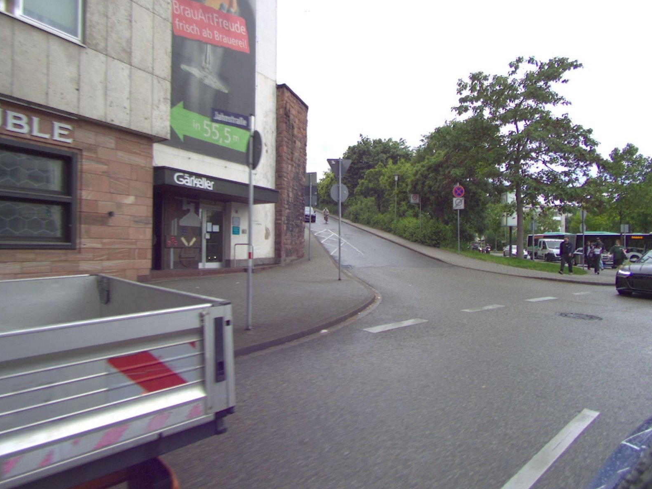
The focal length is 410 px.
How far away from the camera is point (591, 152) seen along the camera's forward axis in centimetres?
2111

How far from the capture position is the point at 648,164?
34382 millimetres

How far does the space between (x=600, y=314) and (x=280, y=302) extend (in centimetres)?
651

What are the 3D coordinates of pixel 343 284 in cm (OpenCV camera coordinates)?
(49, 106, 1157)

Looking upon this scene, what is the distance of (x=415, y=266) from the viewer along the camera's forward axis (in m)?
17.9

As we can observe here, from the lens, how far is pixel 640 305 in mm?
10413

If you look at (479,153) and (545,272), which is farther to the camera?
(479,153)

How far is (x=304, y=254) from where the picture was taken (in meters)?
20.1

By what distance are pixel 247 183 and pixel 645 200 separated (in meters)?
35.2

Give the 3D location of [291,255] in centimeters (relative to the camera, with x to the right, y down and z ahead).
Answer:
(-155, 45, 1812)

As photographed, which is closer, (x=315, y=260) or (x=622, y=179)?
(x=315, y=260)

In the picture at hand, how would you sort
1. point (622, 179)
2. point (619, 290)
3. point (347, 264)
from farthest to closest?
1. point (622, 179)
2. point (347, 264)
3. point (619, 290)

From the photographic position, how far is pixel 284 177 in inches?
673

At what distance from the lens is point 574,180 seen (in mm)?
20716

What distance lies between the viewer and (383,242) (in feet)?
90.7

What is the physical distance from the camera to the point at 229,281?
11457 millimetres

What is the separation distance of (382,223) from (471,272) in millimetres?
21106

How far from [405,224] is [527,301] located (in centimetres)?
2174

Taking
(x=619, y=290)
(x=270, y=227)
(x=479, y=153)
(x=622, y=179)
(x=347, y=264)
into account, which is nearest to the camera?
(x=619, y=290)

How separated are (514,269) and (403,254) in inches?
217

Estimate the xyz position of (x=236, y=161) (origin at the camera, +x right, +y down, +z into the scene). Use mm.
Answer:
(-3366, -2981, 15242)

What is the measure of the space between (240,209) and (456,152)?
1547 cm
